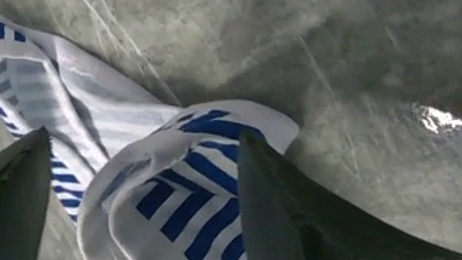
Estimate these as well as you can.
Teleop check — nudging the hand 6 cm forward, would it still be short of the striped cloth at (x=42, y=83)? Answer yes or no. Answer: Yes.
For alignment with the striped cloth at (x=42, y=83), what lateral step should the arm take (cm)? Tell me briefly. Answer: Something like 5.1 cm to the left.
